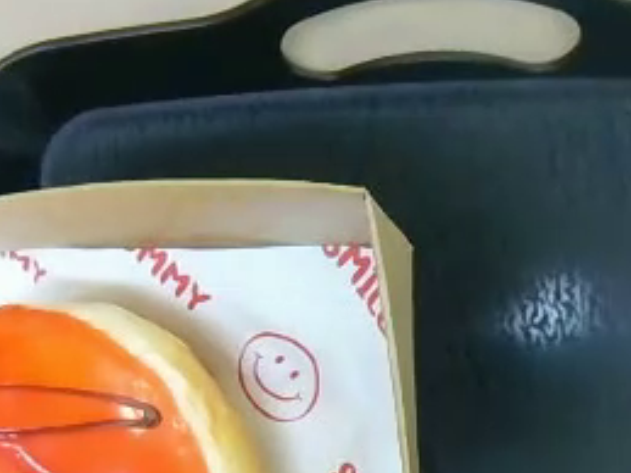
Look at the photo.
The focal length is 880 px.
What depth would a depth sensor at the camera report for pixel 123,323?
149 mm.
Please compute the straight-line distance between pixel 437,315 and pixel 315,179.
55 mm.
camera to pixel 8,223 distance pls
165 mm.
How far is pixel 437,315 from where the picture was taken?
263 mm.
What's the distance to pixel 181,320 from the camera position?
160 mm.
